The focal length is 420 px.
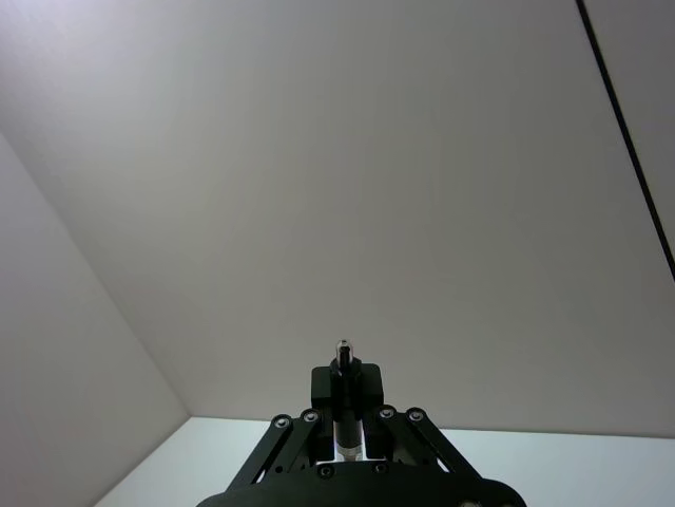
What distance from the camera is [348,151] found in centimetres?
52.8

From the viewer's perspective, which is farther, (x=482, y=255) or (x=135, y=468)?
(x=135, y=468)

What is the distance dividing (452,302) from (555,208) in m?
0.172

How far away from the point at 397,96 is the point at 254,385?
61.8cm

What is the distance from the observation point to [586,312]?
45.2 centimetres

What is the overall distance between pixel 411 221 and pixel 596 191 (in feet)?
0.658

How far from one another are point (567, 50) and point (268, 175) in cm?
39.3

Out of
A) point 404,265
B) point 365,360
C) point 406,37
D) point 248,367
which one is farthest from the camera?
point 248,367

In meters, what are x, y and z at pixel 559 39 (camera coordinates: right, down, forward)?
(0.200, -0.195, 0.373)

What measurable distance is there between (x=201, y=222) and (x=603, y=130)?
58.2cm

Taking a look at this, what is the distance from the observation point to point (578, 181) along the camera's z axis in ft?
1.341

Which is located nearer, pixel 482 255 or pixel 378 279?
pixel 482 255

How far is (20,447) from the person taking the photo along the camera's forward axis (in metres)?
0.704

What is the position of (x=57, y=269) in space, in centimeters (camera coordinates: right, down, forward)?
(-55.8, 3.3, 81.2)

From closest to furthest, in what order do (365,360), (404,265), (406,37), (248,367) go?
(406,37) < (404,265) < (365,360) < (248,367)

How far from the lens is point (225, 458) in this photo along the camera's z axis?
79.2 cm

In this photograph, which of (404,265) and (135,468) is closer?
(404,265)

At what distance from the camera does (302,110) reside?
1.740ft

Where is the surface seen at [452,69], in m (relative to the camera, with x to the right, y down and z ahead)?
(0.118, -0.191, 0.428)

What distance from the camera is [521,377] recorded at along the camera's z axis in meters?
0.523

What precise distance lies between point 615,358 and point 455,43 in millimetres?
380

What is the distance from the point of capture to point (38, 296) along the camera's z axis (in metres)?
0.773

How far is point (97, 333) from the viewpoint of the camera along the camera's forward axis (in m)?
0.848
